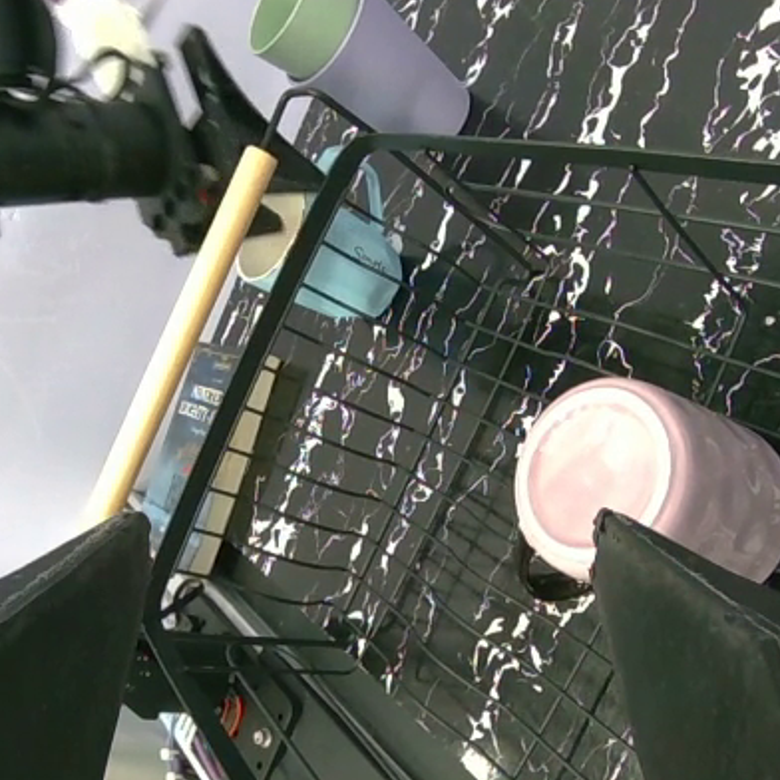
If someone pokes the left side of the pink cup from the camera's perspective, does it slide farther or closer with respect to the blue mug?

farther

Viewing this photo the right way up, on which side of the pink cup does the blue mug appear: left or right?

left

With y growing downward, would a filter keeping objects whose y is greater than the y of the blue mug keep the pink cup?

yes

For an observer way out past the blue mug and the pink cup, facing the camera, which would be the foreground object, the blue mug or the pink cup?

the blue mug

